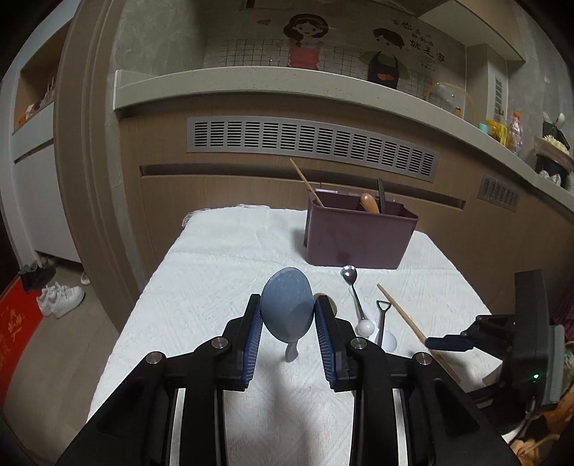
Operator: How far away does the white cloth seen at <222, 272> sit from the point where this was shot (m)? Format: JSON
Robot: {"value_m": 0.324}
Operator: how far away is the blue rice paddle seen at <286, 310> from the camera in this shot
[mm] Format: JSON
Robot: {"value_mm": 105}
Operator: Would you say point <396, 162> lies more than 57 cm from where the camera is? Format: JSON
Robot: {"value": false}
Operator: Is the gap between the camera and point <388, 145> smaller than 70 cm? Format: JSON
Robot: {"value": true}
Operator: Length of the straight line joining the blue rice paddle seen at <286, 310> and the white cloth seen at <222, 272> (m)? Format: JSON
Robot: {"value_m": 0.240}
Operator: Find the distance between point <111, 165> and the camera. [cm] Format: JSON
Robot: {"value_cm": 38.1}
